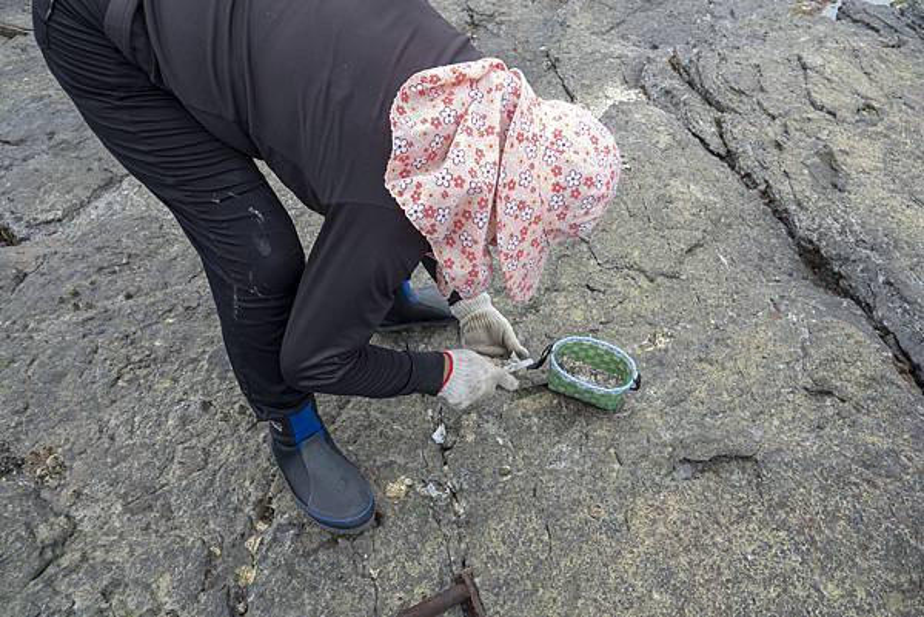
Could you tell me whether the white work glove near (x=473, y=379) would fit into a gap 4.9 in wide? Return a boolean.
true
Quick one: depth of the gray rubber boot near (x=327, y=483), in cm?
approximately 179.1 cm
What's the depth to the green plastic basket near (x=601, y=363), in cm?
approximately 200.5 cm
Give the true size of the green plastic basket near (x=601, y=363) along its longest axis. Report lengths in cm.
approximately 18.8 cm
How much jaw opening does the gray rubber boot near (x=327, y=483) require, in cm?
approximately 11.9 cm
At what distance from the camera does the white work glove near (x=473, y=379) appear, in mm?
approximately 1812 mm
